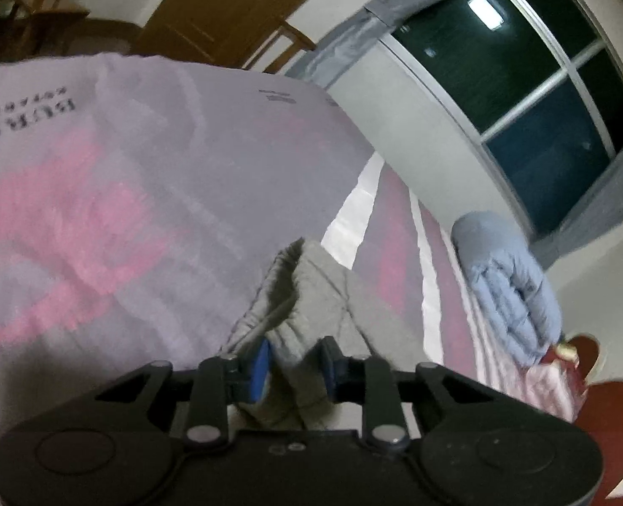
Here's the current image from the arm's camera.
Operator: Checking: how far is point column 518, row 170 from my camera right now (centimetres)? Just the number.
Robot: 153
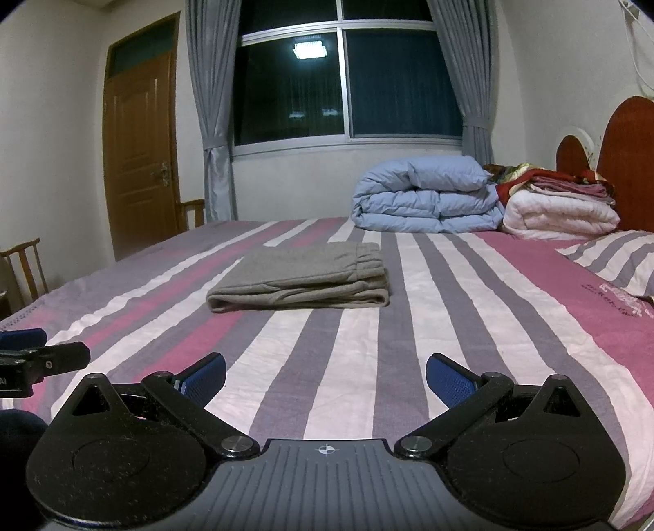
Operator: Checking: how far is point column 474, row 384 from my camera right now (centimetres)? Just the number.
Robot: 9
